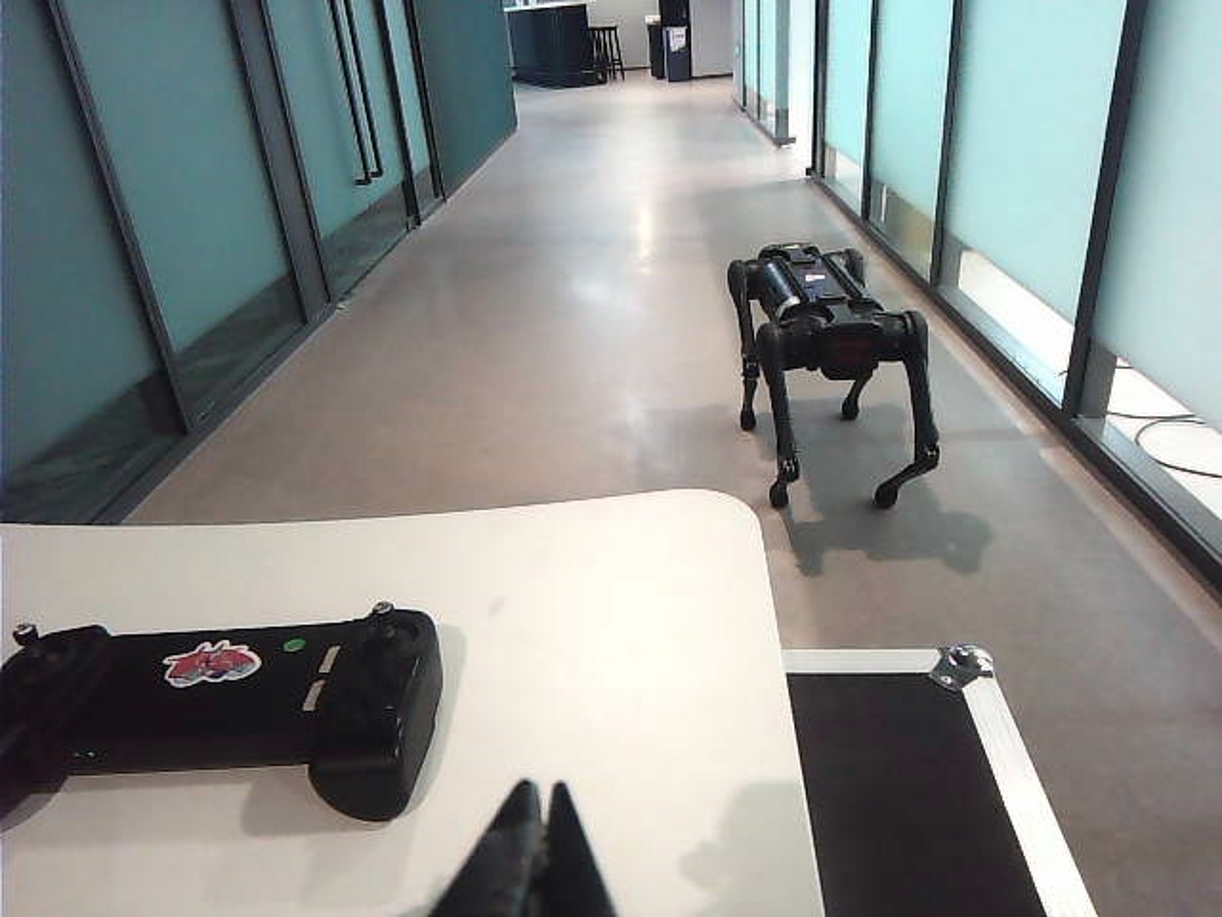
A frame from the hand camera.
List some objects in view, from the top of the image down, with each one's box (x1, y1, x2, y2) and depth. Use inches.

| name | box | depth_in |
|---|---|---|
| dark reception counter | [504, 0, 600, 88] | 281.1 |
| black trash bin | [645, 15, 666, 80] | 281.0 |
| black bar stool | [588, 25, 624, 80] | 282.0 |
| black trash bin | [663, 25, 691, 82] | 277.2 |
| black quadruped robot dog | [727, 243, 939, 508] | 67.8 |
| black handheld controller | [0, 602, 443, 821] | 15.1 |
| black case with silver trim | [785, 644, 1096, 917] | 22.3 |

